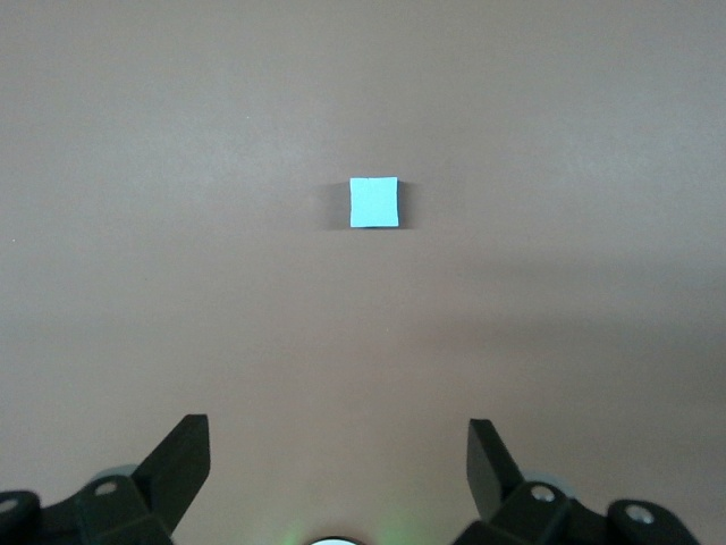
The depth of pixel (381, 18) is 56.6cm.
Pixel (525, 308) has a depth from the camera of 61.6cm.
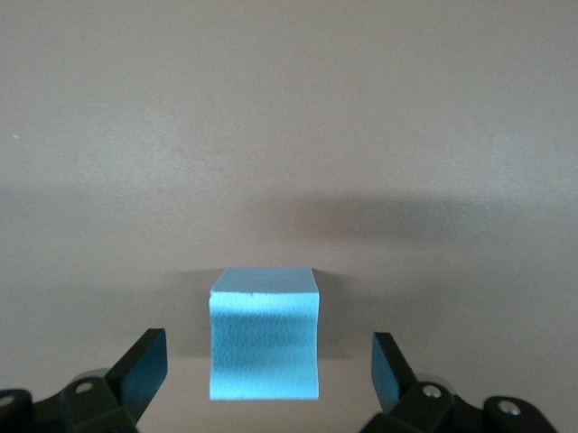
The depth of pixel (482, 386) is 25.2cm.
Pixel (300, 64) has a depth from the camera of 23.2cm.
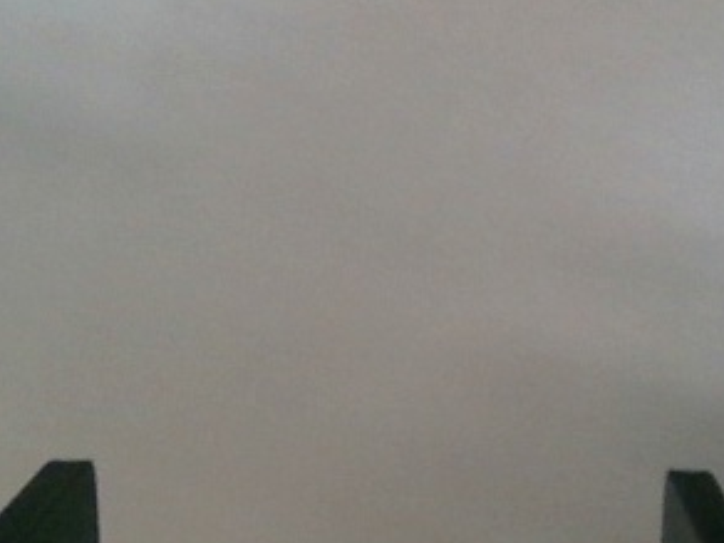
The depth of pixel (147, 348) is 54.4cm.
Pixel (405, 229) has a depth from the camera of 52.5cm.
